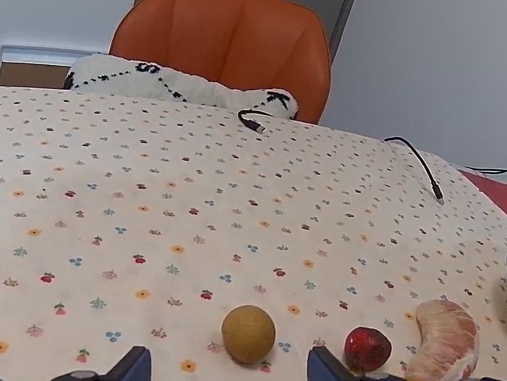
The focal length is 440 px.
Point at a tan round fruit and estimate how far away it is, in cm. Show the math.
Location: (249, 334)
Opposite edges: (241, 305), (256, 365)
Apparent size = √((256 - 241)² + (365 - 305)²) = 62 px
Physical size ≈ 3.0 cm
Distance = focal length × physical size / apparent size = 440 × 3.0 / 62 = 21.3 cm
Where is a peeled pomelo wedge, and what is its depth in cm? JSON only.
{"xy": [445, 347], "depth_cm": 23.6}
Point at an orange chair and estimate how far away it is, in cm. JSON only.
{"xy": [225, 43], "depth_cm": 90.3}
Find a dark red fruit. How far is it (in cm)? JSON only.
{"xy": [367, 349], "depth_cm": 21.4}
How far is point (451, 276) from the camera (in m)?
0.345
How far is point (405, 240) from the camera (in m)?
0.376
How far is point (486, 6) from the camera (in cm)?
100.2
